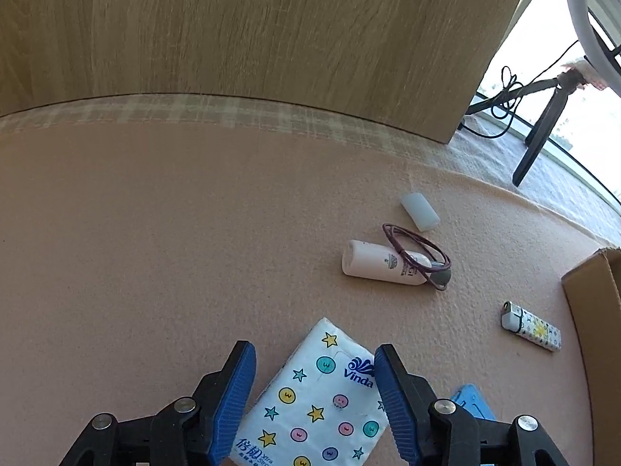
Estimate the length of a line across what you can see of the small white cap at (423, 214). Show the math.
Physical size: about 3.1 cm
Edges: (409, 193), (432, 228)
Size in pixels = sqrt((432 - 409)^2 + (228 - 193)^2) = 42 px
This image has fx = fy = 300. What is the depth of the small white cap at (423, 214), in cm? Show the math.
Depth = focal length * physical size / size in pixels = 300 * 3.1 / 42 = 22.1 cm
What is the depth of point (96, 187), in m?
0.157
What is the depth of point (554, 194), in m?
0.351
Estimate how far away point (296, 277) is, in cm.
16.6
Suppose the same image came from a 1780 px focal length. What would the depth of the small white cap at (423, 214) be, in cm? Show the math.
Depth = focal length * physical size / size in pixels = 1780 * 3.1 / 42 = 131.4 cm
